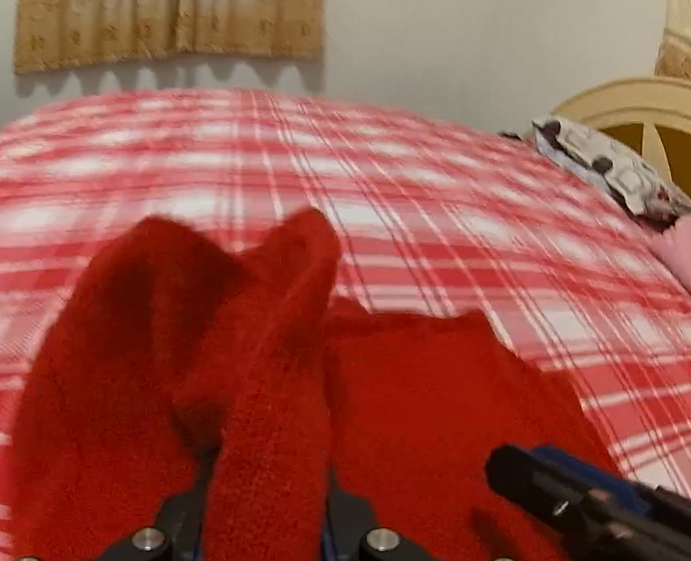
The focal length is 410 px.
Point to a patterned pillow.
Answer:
[605, 165]

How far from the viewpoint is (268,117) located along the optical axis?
0.76 metres

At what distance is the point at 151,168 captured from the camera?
44.1 cm

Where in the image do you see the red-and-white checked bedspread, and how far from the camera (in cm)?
(212, 158), 49.1 cm

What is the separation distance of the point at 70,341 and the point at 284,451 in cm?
9.6

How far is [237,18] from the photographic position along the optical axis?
1.54 meters

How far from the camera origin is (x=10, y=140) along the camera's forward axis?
0.55 metres

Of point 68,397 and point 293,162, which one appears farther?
point 293,162

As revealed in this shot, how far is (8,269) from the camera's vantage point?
0.788 ft

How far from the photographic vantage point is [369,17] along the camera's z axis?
170.6cm

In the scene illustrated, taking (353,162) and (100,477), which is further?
(353,162)

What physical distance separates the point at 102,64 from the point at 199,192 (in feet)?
5.79

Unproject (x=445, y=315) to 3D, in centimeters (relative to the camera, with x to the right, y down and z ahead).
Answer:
(7.4, 2.3, 29.6)

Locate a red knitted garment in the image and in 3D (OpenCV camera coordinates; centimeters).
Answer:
(445, 384), at (5.7, 5.6, 21.9)

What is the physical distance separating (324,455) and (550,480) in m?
0.08

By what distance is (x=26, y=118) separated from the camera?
2.406ft

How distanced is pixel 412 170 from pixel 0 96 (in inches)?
82.76

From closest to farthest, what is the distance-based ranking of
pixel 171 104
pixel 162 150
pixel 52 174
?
1. pixel 52 174
2. pixel 162 150
3. pixel 171 104

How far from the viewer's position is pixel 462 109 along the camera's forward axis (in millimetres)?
2053

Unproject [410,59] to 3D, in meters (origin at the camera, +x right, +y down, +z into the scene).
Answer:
(0.373, -1.132, 1.858)
